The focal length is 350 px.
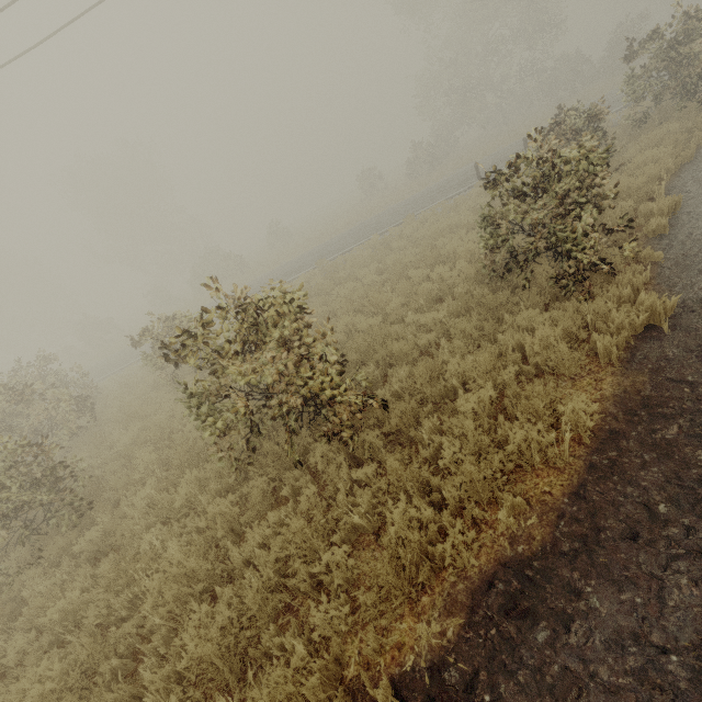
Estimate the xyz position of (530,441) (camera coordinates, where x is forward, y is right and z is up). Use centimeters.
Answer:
(368, 188, -95)

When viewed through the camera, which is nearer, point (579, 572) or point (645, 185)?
point (579, 572)

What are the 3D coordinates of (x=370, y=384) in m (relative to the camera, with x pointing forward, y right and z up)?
(6.21, 0.34, -0.59)

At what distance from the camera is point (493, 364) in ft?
16.7

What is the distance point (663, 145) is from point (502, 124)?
34499 millimetres

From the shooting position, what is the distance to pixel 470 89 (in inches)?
1171

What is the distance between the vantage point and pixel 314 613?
3215 millimetres

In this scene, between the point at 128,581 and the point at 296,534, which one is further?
the point at 128,581

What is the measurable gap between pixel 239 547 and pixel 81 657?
74.1 inches

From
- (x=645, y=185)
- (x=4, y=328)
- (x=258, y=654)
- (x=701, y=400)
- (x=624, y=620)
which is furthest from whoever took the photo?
(x=4, y=328)

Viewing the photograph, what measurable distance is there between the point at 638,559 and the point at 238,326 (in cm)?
474

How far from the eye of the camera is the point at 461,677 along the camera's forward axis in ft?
9.02

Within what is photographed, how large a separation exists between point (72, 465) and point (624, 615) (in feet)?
31.4

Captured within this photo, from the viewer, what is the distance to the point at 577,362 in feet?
15.3

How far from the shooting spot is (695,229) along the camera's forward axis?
631 cm

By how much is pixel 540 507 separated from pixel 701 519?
119cm

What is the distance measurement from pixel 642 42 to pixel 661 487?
577 inches

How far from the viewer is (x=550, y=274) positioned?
641 cm

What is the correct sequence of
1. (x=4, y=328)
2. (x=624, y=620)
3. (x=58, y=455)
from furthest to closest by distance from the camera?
(x=4, y=328) → (x=58, y=455) → (x=624, y=620)

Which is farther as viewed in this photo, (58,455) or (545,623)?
(58,455)

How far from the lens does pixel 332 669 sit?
9.98 ft
